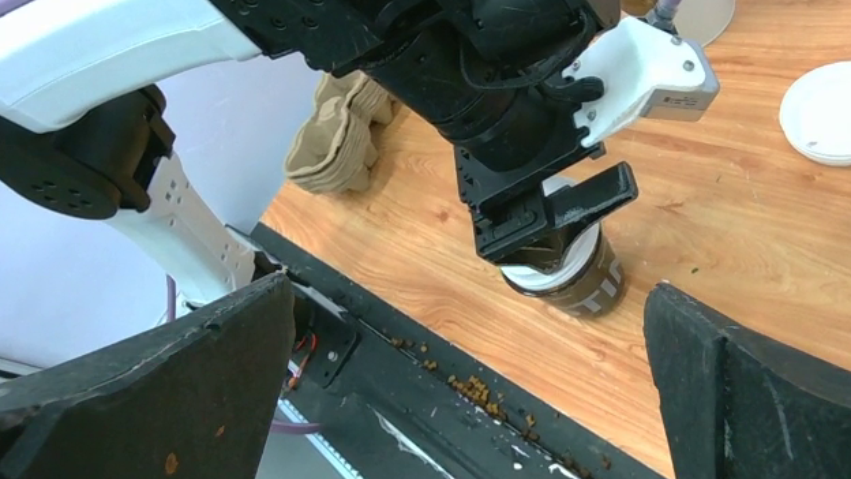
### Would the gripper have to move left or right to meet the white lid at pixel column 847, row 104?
Right

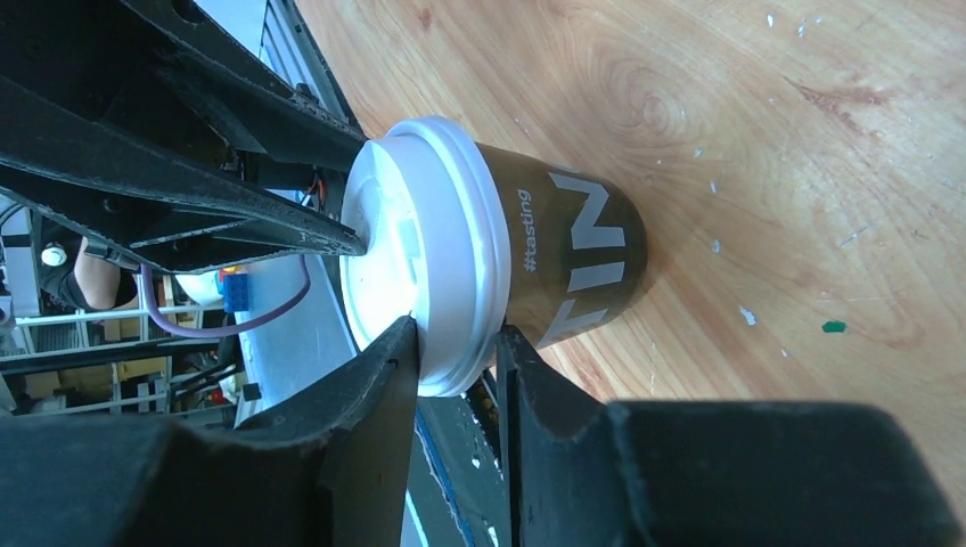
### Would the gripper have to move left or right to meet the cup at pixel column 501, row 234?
Right

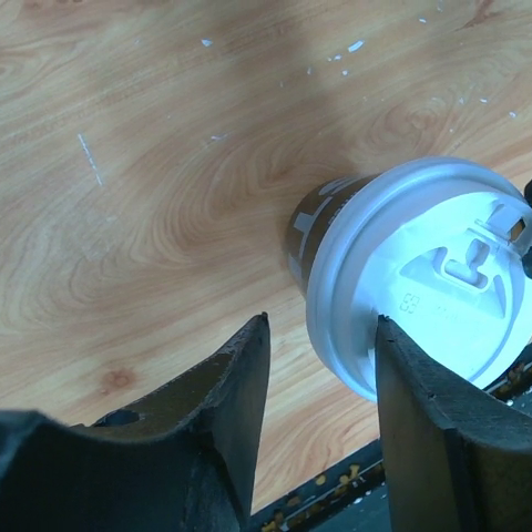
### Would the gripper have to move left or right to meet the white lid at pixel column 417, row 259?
Right

